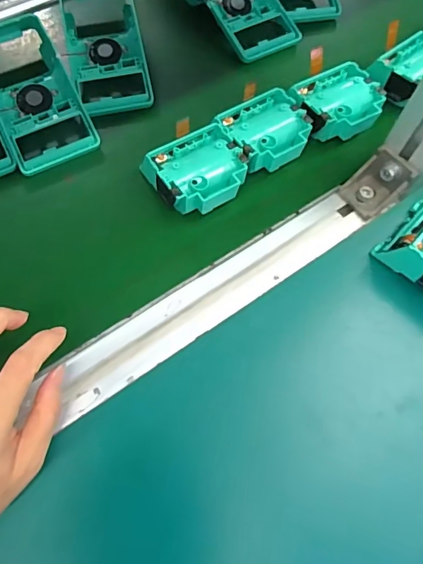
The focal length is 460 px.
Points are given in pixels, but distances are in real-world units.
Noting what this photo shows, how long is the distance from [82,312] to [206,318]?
0.097m

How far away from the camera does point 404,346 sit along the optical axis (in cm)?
36.3

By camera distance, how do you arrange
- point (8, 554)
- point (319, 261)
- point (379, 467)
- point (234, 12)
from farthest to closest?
point (234, 12), point (319, 261), point (379, 467), point (8, 554)

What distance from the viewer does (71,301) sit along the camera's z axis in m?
0.368

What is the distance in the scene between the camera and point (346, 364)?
1.165 ft

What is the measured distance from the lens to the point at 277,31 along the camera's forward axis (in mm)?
510

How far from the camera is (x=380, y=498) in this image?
33.5 centimetres

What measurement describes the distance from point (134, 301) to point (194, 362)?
65 mm

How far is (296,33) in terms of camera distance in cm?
48.6

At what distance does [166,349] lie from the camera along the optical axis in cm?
34.9

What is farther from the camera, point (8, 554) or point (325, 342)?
point (325, 342)

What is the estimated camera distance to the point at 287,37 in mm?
484

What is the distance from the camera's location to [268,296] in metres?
0.370

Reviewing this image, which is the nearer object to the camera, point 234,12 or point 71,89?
point 71,89

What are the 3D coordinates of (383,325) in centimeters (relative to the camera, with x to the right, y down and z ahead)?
(12.2, 2.5, 36.9)

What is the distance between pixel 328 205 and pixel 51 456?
28.6cm

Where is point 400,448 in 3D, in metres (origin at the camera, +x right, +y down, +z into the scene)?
(0.115, 0.097, 0.339)

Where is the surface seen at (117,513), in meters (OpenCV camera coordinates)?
(-0.063, 0.140, 0.325)

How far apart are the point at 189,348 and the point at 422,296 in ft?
0.598

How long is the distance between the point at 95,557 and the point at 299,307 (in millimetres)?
207

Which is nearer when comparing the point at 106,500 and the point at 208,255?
the point at 106,500

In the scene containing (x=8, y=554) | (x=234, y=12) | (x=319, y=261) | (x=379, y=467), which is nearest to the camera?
(x=8, y=554)

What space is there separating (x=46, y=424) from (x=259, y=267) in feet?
0.623
